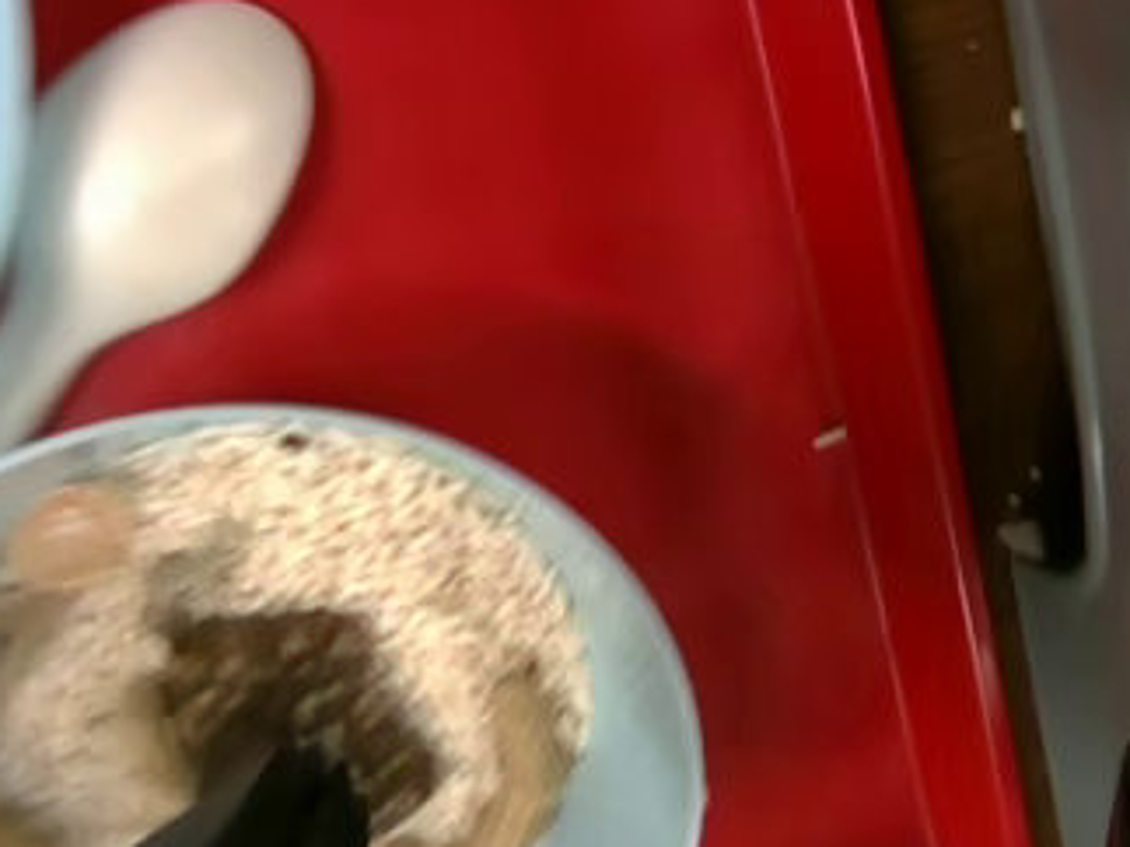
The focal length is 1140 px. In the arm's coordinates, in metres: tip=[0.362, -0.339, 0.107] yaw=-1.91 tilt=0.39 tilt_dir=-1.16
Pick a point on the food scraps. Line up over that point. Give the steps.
Food scraps: at (285, 589)
Spot straight below the gripper: (570, 510)
Error right in the image ~ -0.044 m
Error up in the image ~ -0.011 m
Image right, in the arm's axes = (cos(yaw), sin(yaw)) = (cos(-1.91), sin(-1.91)) = (-0.333, -0.943)
Image up, in the arm's axes = (-sin(yaw), cos(yaw)) = (0.943, -0.333)
Move = error right * image right + error up * image up = -0.044 * (-0.333, -0.943) + (-0.011) * (0.943, -0.333) = (0.004, 0.045) m
New position = tip + move = (0.362, -0.339) + (0.004, 0.045) = (0.366, -0.294) m
Distance to move = sqrt(0.004**2 + 0.045**2) = 0.045 m
Lined up already (within 0.02 m)? 0.045 >= 0.02, so no
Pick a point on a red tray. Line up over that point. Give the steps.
Red tray: at (530, 117)
Spot straight below the gripper: (570, 510)
Error right in the image ~ -0.003 m
Error up in the image ~ 0.060 m
Image right, in the arm's axes = (cos(yaw), sin(yaw)) = (cos(-1.91), sin(-1.91)) = (-0.333, -0.943)
Image up, in the arm's axes = (-sin(yaw), cos(yaw)) = (0.943, -0.333)
Move = error right * image right + error up * image up = -0.003 * (-0.333, -0.943) + 0.060 * (0.943, -0.333) = (0.058, -0.017) m
New position = tip + move = (0.362, -0.339) + (0.058, -0.017) = (0.420, -0.356) m
Distance to move = sqrt(0.058**2 + (-0.017)**2) = 0.060 m
Lined up already (within 0.02 m)? 0.060 >= 0.02, so no
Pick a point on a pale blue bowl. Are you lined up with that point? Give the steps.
Pale blue bowl: at (655, 785)
Spot straight below the gripper: (570, 510)
Error right in the image ~ 0.012 m
Error up in the image ~ -0.046 m
Image right, in the arm's axes = (cos(yaw), sin(yaw)) = (cos(-1.91), sin(-1.91)) = (-0.333, -0.943)
Image up, in the arm's axes = (-sin(yaw), cos(yaw)) = (0.943, -0.333)
Move = error right * image right + error up * image up = 0.012 * (-0.333, -0.943) + (-0.046) * (0.943, -0.333) = (-0.047, 0.004) m
New position = tip + move = (0.362, -0.339) + (-0.047, 0.004) = (0.315, -0.335) m
Distance to move = sqrt((-0.047)**2 + 0.004**2) = 0.047 m
Lined up (within 0.02 m)? 0.047 >= 0.02, so no
